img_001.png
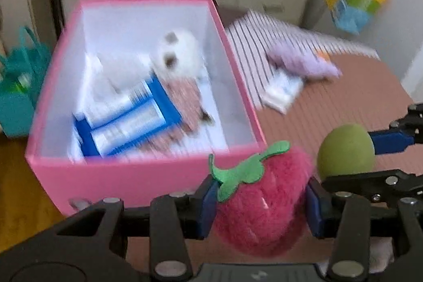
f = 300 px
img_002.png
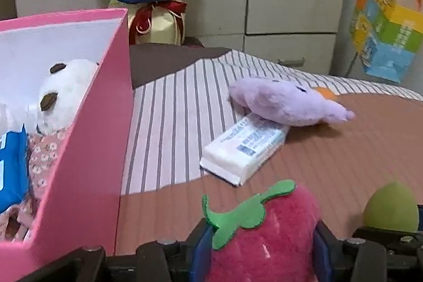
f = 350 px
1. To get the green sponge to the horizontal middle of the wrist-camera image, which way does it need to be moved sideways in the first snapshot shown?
Left.
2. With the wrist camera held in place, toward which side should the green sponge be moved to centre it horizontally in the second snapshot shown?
Left.
